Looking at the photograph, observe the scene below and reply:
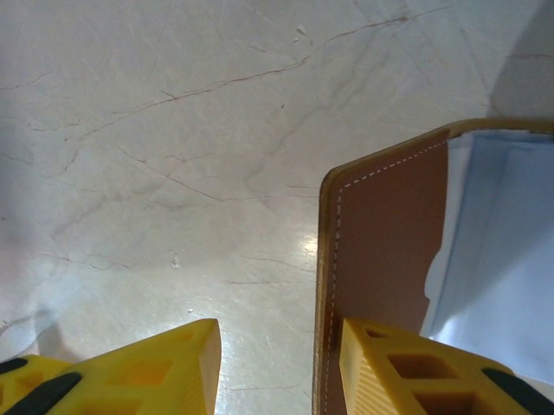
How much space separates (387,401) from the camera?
2.24 inches

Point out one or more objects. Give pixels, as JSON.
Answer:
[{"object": "small brown leather card holder", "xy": [381, 241]}]

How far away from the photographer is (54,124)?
18.1 centimetres

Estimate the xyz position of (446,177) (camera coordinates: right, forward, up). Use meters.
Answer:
(0.064, 0.125, 0.011)

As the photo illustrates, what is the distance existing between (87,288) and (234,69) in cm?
18.8

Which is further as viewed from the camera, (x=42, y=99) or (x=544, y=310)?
(x=42, y=99)

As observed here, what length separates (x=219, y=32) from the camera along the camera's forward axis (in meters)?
0.132

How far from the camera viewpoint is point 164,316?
0.724ft

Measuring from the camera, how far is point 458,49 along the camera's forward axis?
110mm

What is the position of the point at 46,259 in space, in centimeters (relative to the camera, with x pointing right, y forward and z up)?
(-16.0, 23.7, -3.6)

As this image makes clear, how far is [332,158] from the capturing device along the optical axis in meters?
0.139

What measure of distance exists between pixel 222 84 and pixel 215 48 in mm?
14

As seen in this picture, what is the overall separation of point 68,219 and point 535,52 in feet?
0.787

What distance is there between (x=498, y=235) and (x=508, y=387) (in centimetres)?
8.5

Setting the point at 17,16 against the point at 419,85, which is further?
the point at 17,16

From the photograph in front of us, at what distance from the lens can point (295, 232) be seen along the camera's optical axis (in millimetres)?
160

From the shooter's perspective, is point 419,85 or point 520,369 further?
point 520,369

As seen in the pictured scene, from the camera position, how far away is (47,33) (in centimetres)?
15.8
